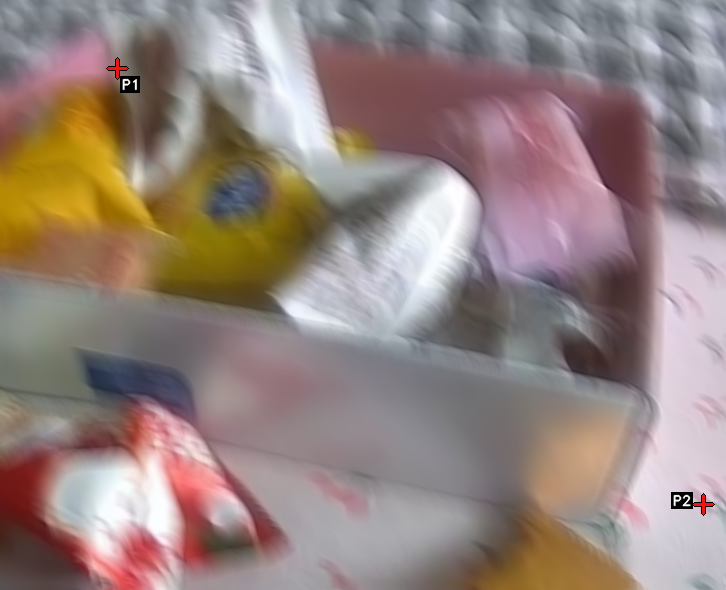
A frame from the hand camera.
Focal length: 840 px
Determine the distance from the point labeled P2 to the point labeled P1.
241 millimeters
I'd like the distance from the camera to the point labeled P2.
209 millimeters
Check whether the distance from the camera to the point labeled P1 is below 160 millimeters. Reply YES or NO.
NO
